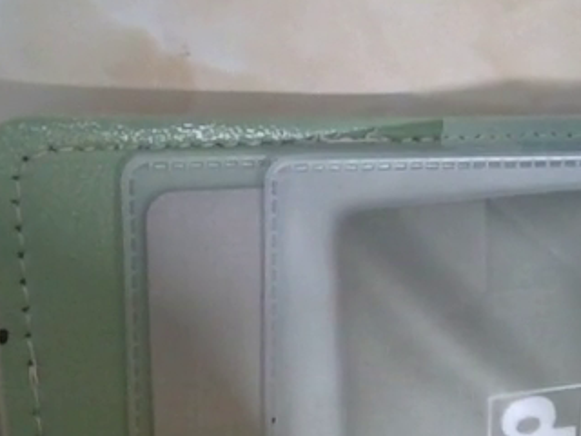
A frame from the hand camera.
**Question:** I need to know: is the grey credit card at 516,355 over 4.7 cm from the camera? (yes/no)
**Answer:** yes

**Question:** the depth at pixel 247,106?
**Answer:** 9.0 cm

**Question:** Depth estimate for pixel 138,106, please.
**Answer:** 8.4 cm

